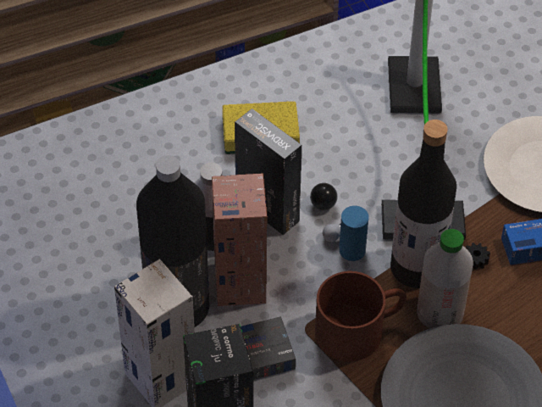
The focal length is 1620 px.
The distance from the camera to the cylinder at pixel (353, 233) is 2.2 m.
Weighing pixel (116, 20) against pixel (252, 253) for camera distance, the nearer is pixel (252, 253).
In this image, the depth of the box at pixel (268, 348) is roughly 2.2 m.
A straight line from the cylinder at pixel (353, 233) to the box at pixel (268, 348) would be 0.2 m long.
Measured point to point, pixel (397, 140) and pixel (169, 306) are 0.6 m apart.
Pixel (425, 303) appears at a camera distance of 2.2 m.
